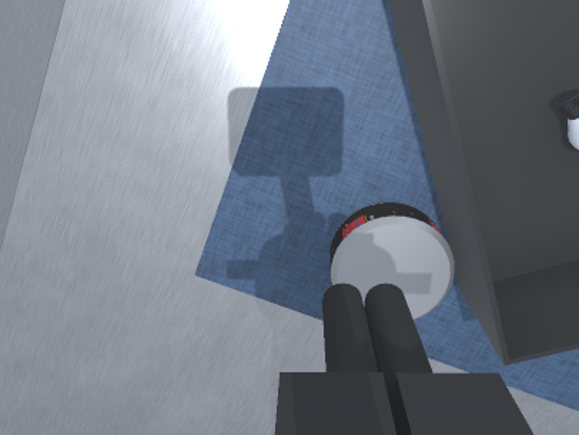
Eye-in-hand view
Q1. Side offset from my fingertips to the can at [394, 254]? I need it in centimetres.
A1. 4.1 cm to the right

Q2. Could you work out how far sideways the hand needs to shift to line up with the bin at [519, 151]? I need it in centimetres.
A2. 12.8 cm to the right

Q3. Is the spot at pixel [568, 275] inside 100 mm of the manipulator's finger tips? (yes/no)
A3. no

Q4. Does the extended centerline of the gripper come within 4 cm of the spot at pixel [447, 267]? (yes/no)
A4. no

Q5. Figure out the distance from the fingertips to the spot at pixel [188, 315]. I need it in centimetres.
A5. 24.6 cm

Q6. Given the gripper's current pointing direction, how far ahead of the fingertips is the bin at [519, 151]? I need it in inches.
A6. 6.5 in

